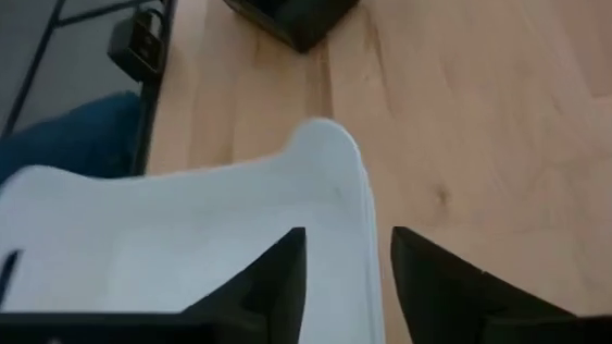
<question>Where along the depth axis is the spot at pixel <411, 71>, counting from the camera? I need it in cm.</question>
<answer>29.2 centimeters</answer>
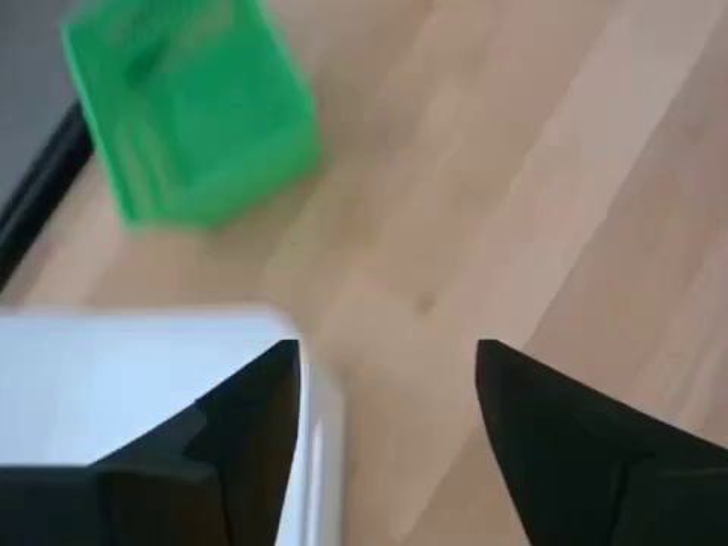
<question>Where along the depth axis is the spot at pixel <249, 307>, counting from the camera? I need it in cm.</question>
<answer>28.2 centimeters</answer>
